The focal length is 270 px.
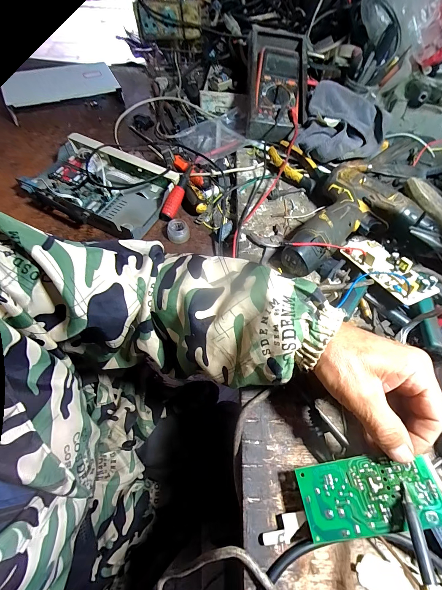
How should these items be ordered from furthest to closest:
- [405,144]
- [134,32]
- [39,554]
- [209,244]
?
[134,32] > [405,144] > [209,244] > [39,554]

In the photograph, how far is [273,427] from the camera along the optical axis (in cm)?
28.2

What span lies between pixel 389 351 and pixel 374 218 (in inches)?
9.32

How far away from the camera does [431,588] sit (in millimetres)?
165

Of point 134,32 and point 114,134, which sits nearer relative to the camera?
point 114,134

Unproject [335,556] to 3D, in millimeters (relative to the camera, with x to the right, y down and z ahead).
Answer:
(99, 225, 234)

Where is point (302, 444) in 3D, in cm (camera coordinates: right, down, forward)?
(8.2, 15.1, 27.6)

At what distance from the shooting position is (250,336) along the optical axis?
0.250 metres

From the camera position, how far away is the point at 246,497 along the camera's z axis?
0.251m

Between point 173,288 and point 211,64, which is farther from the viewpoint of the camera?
point 211,64

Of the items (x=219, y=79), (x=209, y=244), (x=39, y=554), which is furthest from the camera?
(x=219, y=79)

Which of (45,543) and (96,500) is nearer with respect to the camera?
(45,543)

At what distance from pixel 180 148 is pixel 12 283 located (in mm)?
405

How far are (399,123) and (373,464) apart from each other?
0.585 metres

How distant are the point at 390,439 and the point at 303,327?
102mm

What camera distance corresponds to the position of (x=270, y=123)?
0.481 m

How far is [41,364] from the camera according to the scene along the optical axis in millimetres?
265

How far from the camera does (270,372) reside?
24.0 centimetres

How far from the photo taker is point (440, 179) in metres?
0.474

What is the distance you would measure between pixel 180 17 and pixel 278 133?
272 millimetres

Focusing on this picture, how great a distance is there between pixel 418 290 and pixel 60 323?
393 millimetres

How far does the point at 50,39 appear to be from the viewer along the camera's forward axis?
153.5 centimetres

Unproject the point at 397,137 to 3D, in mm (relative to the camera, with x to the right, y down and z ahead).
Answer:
(322, -287, 497)
